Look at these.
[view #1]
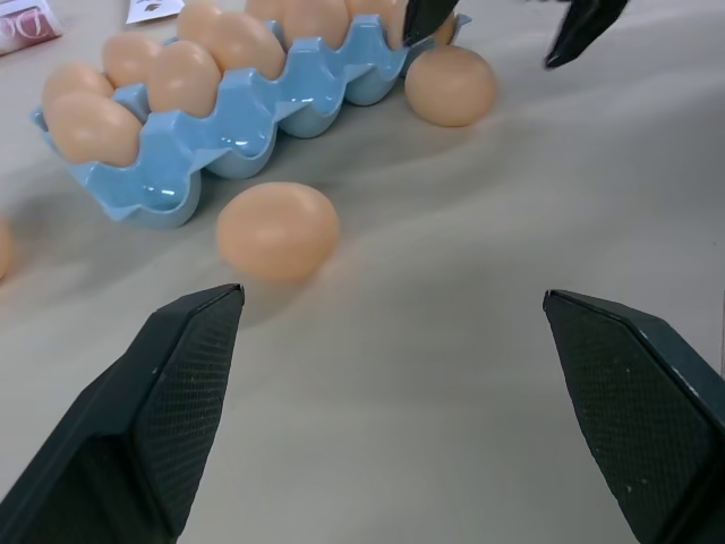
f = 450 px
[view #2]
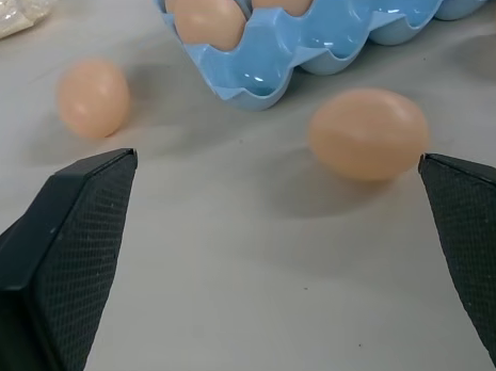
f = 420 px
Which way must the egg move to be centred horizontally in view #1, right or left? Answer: Right
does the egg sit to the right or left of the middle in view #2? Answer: Right
